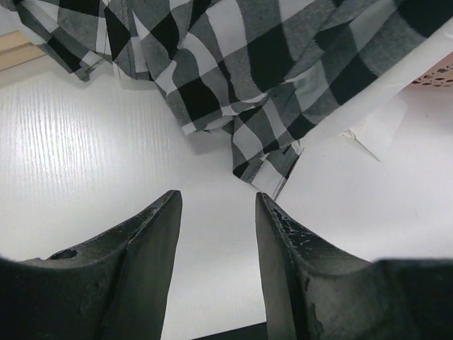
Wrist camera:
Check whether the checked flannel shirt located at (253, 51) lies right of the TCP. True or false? True
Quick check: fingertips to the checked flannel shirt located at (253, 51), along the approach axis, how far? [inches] 5 in
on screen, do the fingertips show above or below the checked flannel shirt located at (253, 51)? Below
